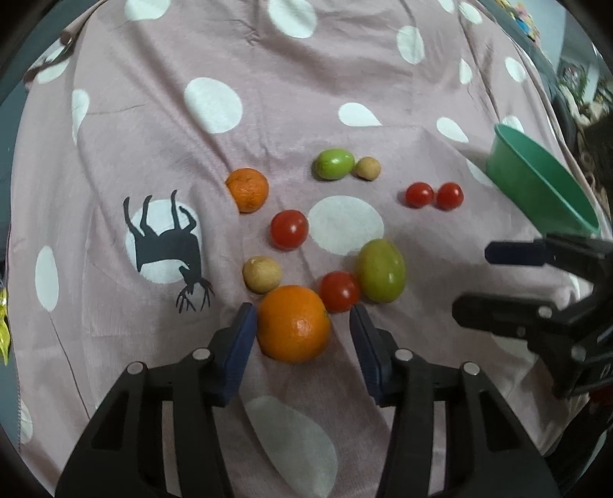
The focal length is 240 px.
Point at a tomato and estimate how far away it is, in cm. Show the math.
Pixel: (288, 225)
Endpoints: (289, 209), (289, 249)
Size in the image = 249 - 209 = 40 px
Physical size ≈ 3.1 cm
Depth = focal length · physical size / size in the image = 240 · 3.1 / 40 = 18.6 cm
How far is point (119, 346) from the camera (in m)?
0.121
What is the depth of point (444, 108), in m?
0.335
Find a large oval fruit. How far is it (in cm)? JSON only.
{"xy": [382, 272], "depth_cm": 14.4}
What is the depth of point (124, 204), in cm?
14.8
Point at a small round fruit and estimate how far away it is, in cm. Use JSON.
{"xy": [263, 274], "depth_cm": 15.6}
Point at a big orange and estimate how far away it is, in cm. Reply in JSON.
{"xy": [292, 317], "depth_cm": 11.7}
